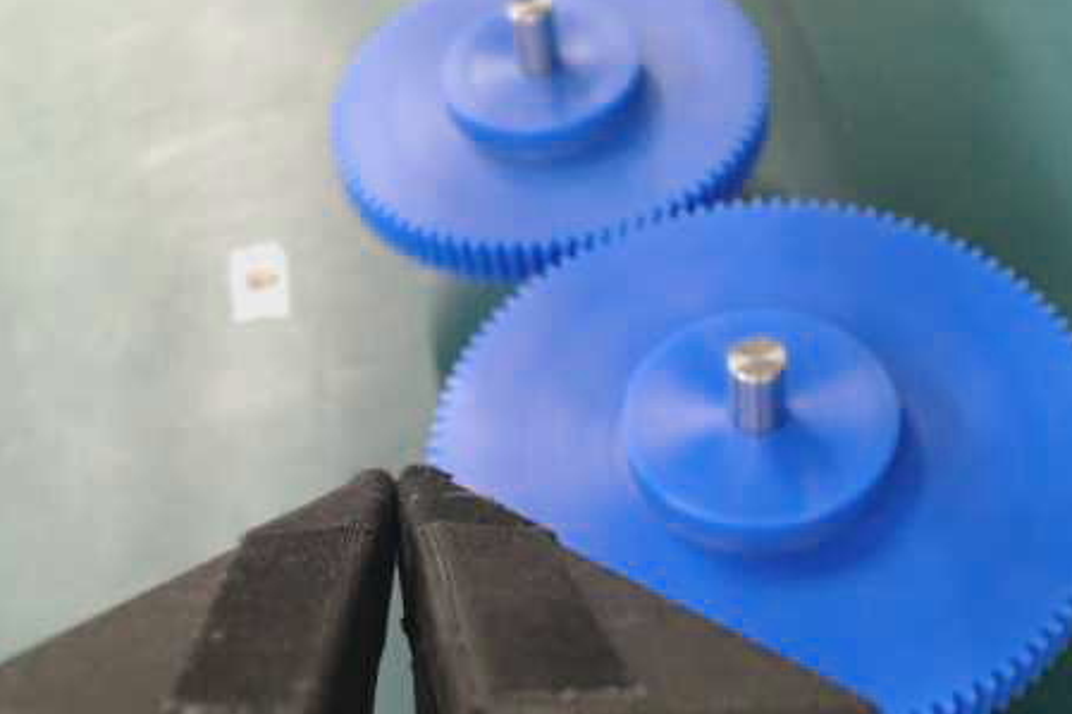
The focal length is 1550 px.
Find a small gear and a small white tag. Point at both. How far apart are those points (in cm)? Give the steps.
Small gear: pixel (545, 111), depth ≈ 39.2 cm
Small white tag: pixel (259, 268), depth ≈ 45.8 cm
Offset across the image ≈ 8.5 cm
Depth offset = 45.8 - 39.2 = 6.6 cm
Distance = √(offset across the image² + depth offset²) = √(8.5² + 6.6²) = 10.8 cm
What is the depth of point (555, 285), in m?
0.36
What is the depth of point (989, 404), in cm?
32.7
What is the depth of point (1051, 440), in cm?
31.9
